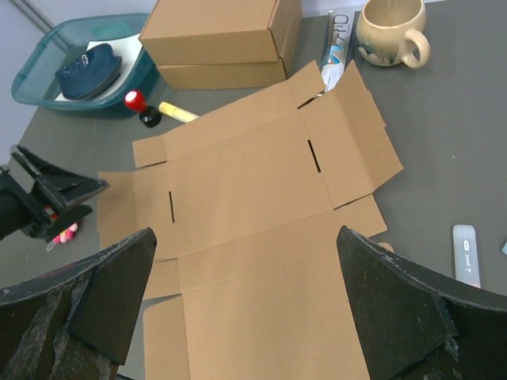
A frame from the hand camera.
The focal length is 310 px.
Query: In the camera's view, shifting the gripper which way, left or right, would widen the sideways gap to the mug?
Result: left
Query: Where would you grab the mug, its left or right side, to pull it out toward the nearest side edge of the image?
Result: right
